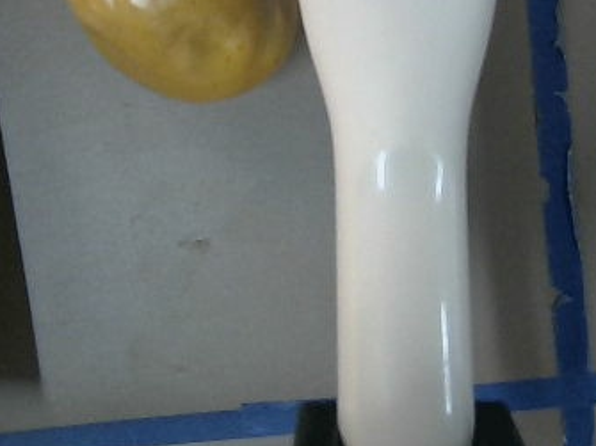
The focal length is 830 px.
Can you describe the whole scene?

A smooth, shiny white object runs from the top of the view to the bottom, where dark parts sit on either side of it. A yellow rounded object is partly visible at the top left. The surface beneath is a dull grey, with strips of blue tape along the right side and the bottom.

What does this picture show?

It shows a close view of a glossy white object with a narrowed, rounded shaft, beside part of a yellow rounded object on a grey surface marked with blue tape.

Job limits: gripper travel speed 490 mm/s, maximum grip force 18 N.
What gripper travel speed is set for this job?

The gripper travel speed is set to 490 mm/s.

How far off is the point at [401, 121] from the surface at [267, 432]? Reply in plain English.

They're about 14.4 centimeters apart.

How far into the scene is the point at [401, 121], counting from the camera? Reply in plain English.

About 14.7 centimeters.

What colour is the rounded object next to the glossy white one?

The rounded object next to the glossy white one is yellow.

